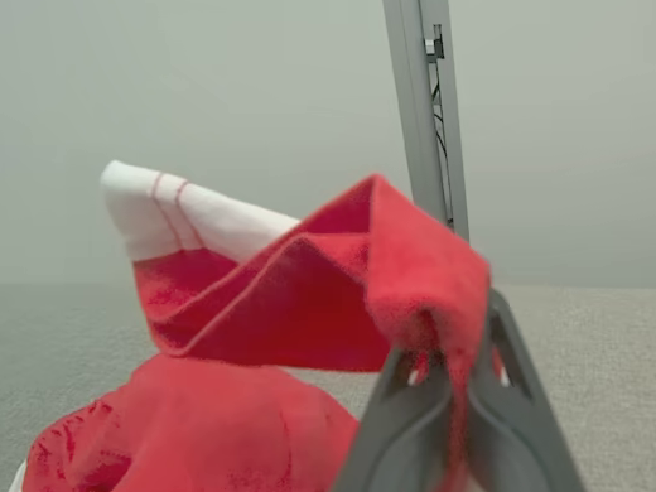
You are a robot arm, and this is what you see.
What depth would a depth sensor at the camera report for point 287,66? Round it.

0.71 meters

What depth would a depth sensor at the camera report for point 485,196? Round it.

0.68 meters

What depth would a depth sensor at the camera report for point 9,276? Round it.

1.05 meters

